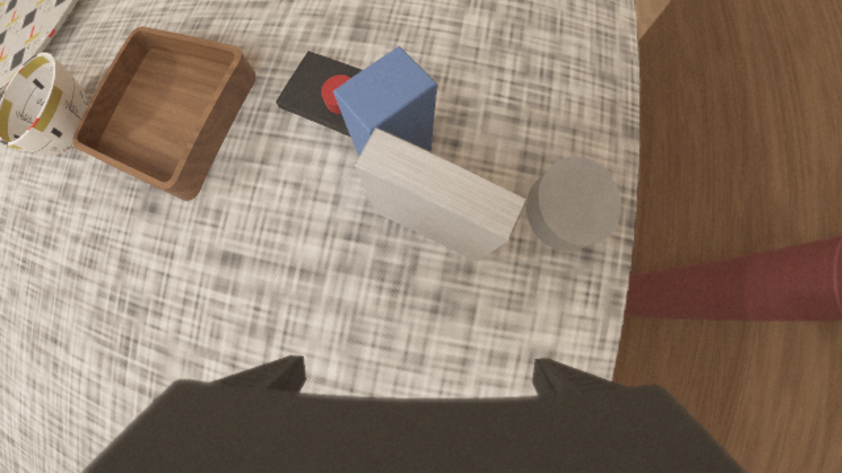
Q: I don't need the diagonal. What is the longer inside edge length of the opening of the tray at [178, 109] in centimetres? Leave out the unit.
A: 11.8
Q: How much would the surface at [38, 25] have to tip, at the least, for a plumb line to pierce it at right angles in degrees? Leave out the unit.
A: 0
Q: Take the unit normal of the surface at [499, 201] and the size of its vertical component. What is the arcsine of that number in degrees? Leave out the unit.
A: 90
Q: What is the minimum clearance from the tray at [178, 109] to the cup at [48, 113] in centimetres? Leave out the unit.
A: 1.5
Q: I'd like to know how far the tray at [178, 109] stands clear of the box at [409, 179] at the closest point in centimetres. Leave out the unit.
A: 13.1
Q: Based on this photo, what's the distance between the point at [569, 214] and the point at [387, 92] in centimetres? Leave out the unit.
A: 13.4
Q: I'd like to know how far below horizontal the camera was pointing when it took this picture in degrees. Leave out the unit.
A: 81
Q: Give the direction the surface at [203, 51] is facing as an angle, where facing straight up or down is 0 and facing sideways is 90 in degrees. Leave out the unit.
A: 89
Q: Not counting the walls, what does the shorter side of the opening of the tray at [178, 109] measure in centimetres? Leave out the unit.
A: 10.5
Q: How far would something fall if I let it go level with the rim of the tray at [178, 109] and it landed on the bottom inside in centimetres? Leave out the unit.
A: 2.8
